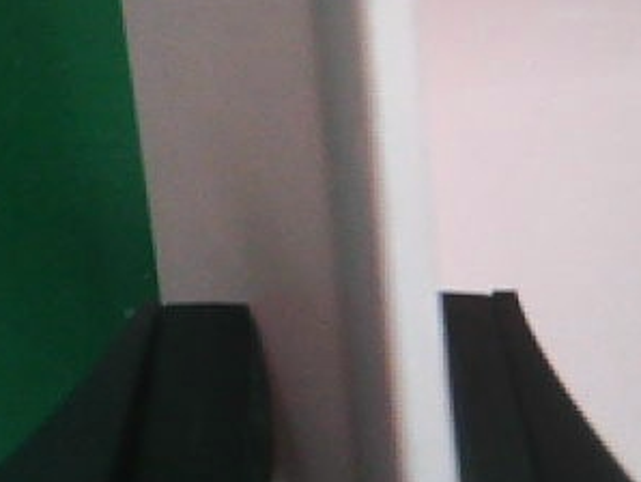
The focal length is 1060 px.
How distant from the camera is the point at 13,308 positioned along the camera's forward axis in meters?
0.375

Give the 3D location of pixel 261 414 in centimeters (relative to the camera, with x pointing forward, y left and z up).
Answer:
(10.5, 0.6, -1.6)

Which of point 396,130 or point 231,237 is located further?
point 231,237

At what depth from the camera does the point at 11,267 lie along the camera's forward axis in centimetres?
38.1

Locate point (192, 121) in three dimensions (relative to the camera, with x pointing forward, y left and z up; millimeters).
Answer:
(158, 19, 18)

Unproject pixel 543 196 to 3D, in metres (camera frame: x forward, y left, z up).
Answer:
(0.213, -0.045, 0.009)

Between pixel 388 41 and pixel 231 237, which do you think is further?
pixel 231 237

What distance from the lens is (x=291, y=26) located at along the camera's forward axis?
10.7 centimetres

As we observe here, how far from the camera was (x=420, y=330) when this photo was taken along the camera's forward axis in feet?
0.290

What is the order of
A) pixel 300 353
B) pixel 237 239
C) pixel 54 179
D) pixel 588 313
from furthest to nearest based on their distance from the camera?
pixel 54 179
pixel 588 313
pixel 237 239
pixel 300 353

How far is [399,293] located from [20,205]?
0.323 metres

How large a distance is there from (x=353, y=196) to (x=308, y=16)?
2.0cm

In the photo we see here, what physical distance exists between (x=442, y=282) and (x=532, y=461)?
4.70 inches

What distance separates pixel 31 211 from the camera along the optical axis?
39.0cm

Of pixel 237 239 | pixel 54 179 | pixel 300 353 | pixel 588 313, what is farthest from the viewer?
pixel 54 179

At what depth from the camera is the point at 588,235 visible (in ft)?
0.704

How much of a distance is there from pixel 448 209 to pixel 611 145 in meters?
0.039

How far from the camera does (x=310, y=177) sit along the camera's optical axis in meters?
0.105

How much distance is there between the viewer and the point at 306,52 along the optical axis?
104mm

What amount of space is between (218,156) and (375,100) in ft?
0.190

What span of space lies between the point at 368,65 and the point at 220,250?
61 mm

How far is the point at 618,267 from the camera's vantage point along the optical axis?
215mm

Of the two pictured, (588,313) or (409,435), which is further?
(588,313)
